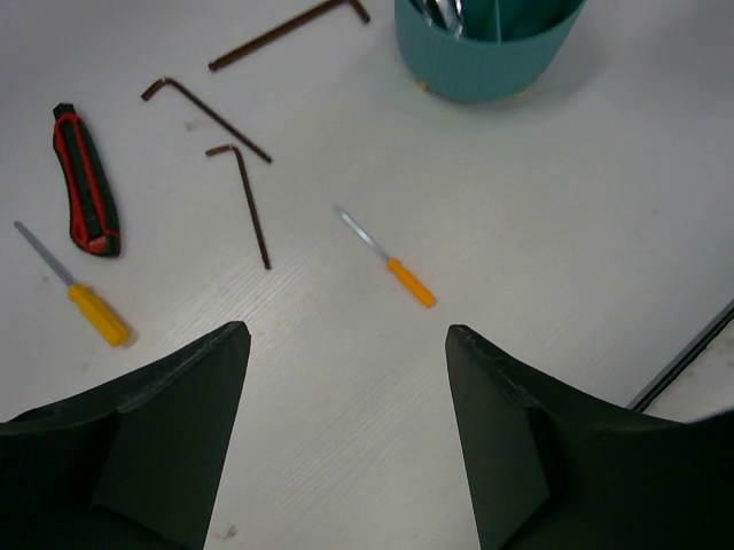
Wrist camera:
Q1. If you read the photo like a line of English text, does the yellow handle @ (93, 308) come after or before the middle?
A1. before

Q2. Where would you grab the yellow handle, its left or right side, to pull it in toward the middle of the image?
A2. right

